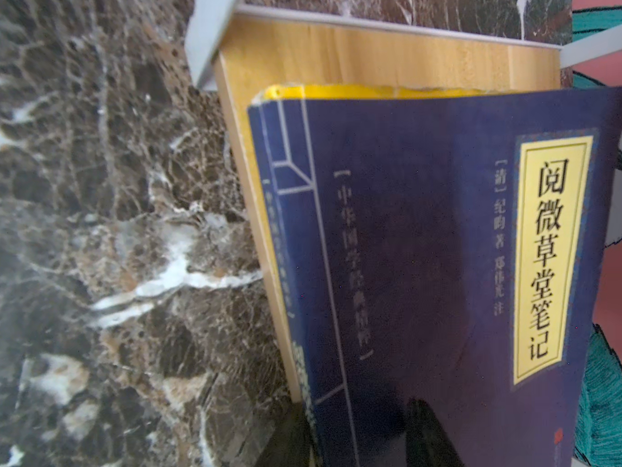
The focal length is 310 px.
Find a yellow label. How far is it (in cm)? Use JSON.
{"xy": [555, 160], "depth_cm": 11.3}
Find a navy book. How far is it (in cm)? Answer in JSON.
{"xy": [437, 196], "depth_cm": 9.3}
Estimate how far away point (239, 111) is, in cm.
8.5
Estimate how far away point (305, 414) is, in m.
0.081
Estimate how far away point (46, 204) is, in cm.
9.0
